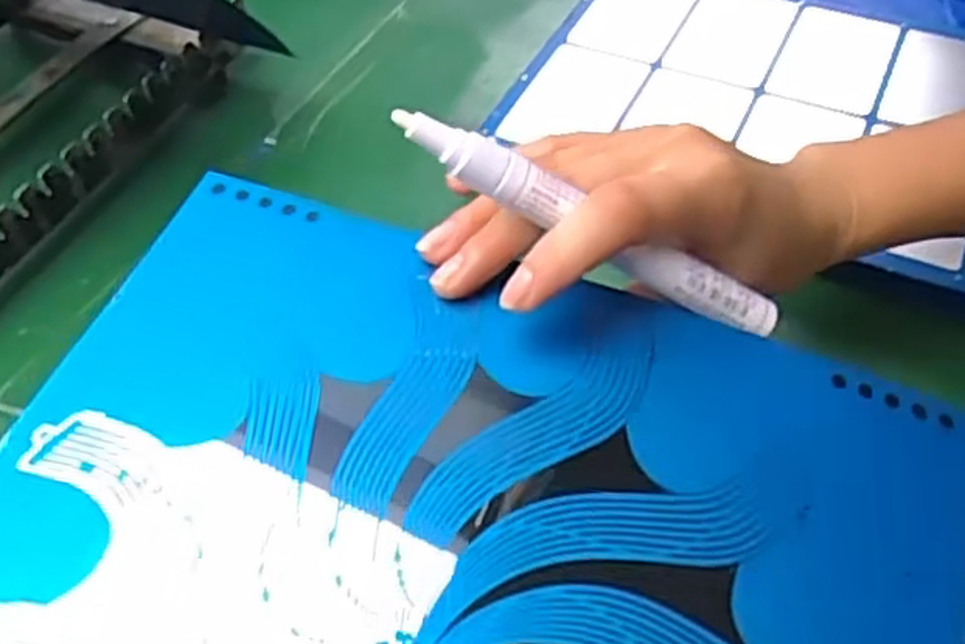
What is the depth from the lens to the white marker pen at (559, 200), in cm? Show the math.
Edge pixels: (393, 109), (771, 334)
Physical span across the line of sight ≈ 13.0 cm
Apparent span = √((771 − 393)² + (334 − 109)²) = 440 px
Focal length ≈ 990 px
Depth = focal length × physical span ÷ apparent span = 990 × 13.0 ÷ 440 = 29.2 cm
